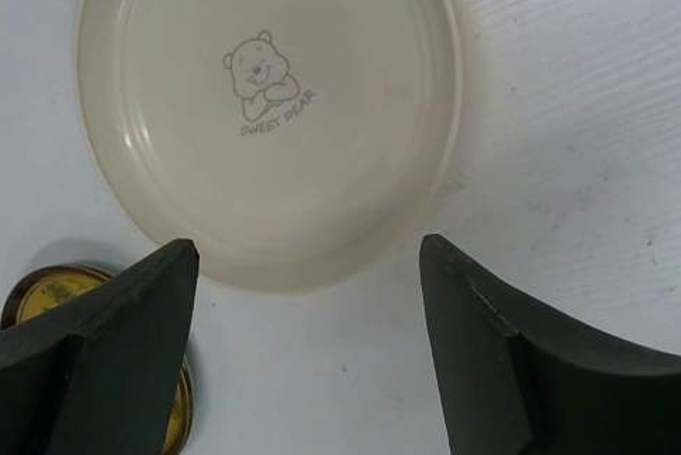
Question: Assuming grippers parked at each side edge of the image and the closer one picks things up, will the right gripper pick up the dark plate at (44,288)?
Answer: No

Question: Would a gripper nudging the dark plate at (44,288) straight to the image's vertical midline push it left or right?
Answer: Right

